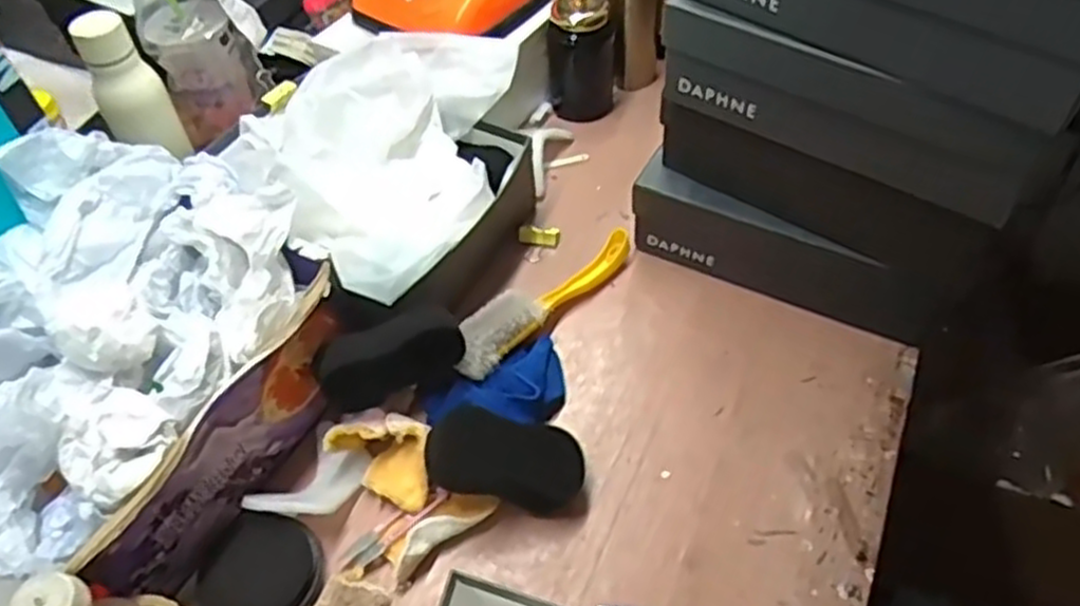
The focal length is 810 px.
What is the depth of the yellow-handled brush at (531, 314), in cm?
79.9
